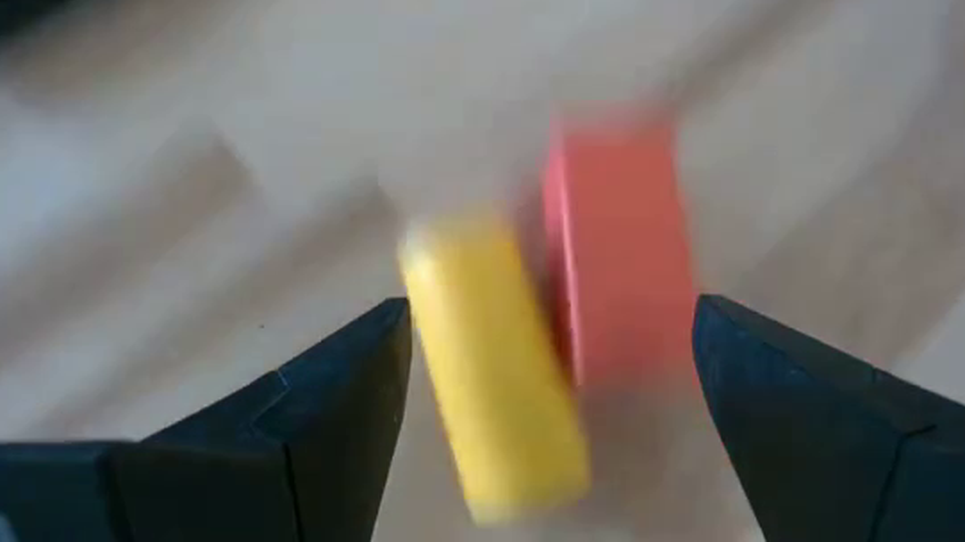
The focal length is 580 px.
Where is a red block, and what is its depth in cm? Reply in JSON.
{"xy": [612, 197], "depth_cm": 14.0}
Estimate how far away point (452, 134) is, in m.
0.175
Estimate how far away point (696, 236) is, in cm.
16.9
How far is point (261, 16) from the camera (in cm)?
18.5
